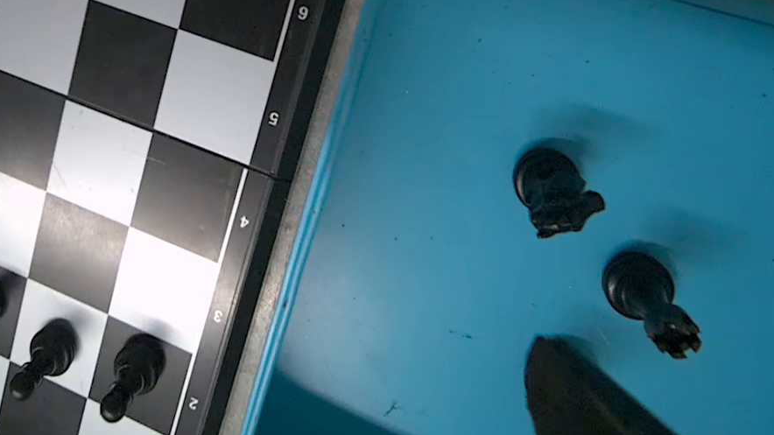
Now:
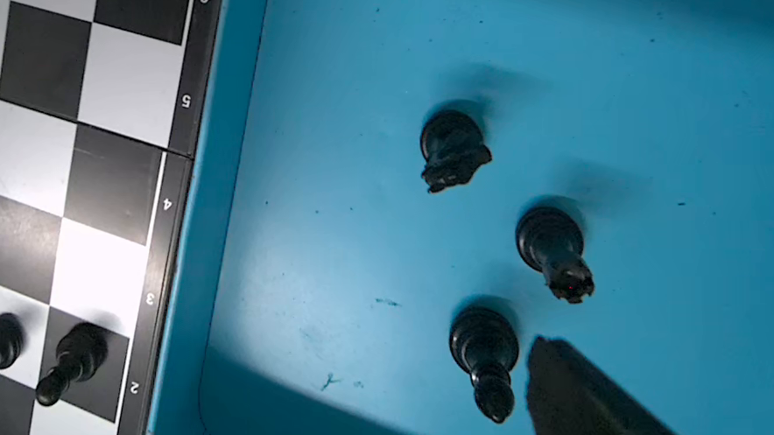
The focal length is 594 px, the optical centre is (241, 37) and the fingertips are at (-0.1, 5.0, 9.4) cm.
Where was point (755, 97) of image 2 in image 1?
out of view
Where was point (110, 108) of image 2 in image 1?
[191, 118]
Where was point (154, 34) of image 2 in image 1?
[244, 47]
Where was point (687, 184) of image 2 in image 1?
out of view
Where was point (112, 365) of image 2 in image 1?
[170, 379]
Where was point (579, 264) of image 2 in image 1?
[685, 319]
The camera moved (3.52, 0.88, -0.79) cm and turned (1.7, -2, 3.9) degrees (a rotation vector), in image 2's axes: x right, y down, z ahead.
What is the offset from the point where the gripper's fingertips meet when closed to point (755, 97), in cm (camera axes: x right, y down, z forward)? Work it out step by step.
Same point in image 1: out of view, so can't triangulate
Estimated depth ≈ 15.9 cm
Right of the camera = (x − centre x) × depth ÷ focal length = (755 − 241) × 15.9 ÷ 594 = 13.8 cm
Down from the camera = (y − centre y) × depth ÷ focal length = (97 − 37) × 15.9 ÷ 594 = 1.6 cm
Offset = (right, down, depth) − fingertips = (13.8, 1.6, 15.9) − (-0.1, 5.0, 9.4) = (13.9, -3.4, 6.5) cm
Is that point where the fingertips would close? no
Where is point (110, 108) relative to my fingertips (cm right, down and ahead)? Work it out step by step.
Same point in image 1: (191, 118)
Lens distortion: small
Corrected for the turn = (191, 118) rotated by (-1.7, 2, -3.9) degrees = (218, 138)
Shift in x = 218 − 110 = 108 px
Pixels from centre = 218 − 241 = -23 px
Depth = (focal length × move right − pixels from centre × move ahead) ÷ shift = (594 × 3.52 − (-23) × (-0.79)) ÷ 108 = (2090.88 − 18.17) ÷ 108 = 2072.71 ÷ 108 = 19.2 cm
Right of the camera = (x − centre x) × depth ÷ focal length = (110 − 241) × 19.2 ÷ 594 = -4.2 cm
Down from the camera = (y − centre y) × depth ÷ focal length = (108 − 37) × 19.2 ÷ 594 = 2.3 cm
Offset = (right, down, depth) − fingertips = (-4.2, 2.3, 19.2) − (-0.1, 5.0, 9.4) = (-4.1, -2.7, 9.8) cm
Is that point where the fingertips would close? no
